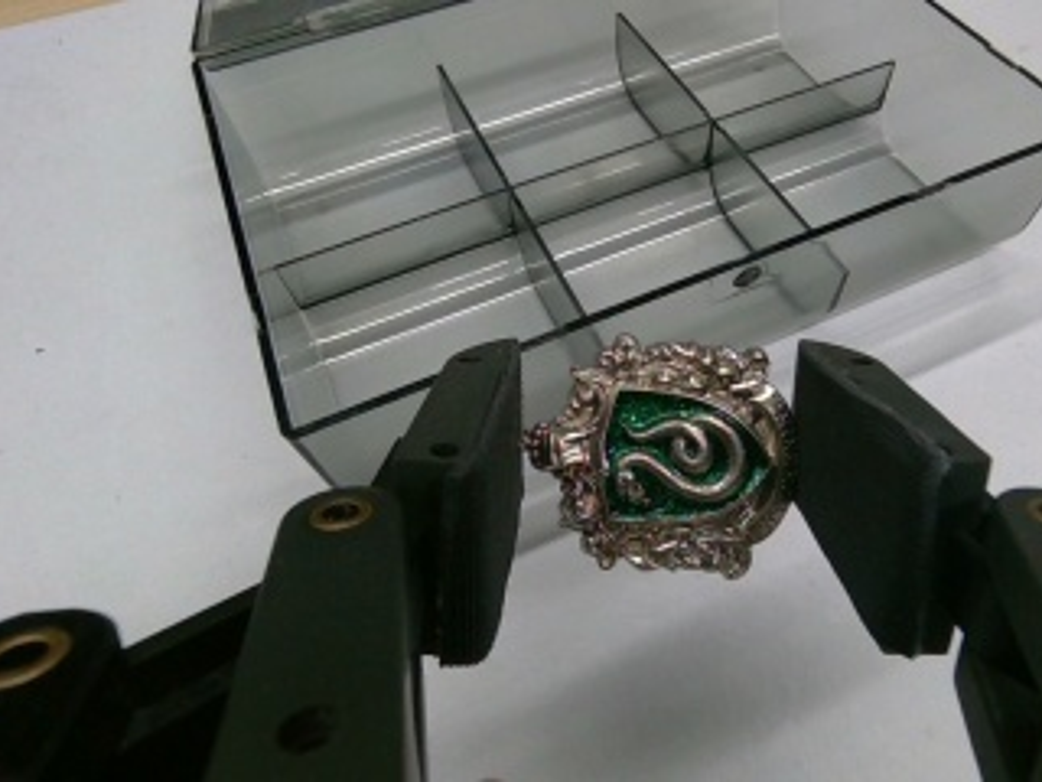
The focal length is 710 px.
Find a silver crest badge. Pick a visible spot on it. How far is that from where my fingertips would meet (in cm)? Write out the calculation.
Where the fingertips would meet: at (669, 438), depth ≈ 11.4 cm
Silver crest badge: at (662, 448), depth ≈ 9.1 cm
Ahead = object depth - fingertip depth = 9.1 - 11.4 = -2.3 cm
Right of the fingertips ≈ -0.3 cm
Down from the fingertips ≈ 0.0 cm
Distance = √(ahead² + right² + down²) = √((-2.3)² + (-0.3)² + 0.0²) = 2.3 cm
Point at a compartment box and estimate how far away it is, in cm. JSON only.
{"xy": [454, 167], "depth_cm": 21.7}
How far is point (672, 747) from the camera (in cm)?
13.3
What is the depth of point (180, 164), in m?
0.224
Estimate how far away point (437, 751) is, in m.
0.134
